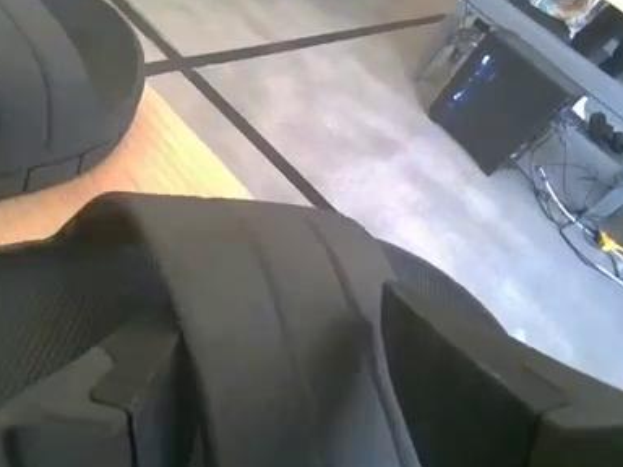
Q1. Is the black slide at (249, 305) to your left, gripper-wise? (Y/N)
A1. Y

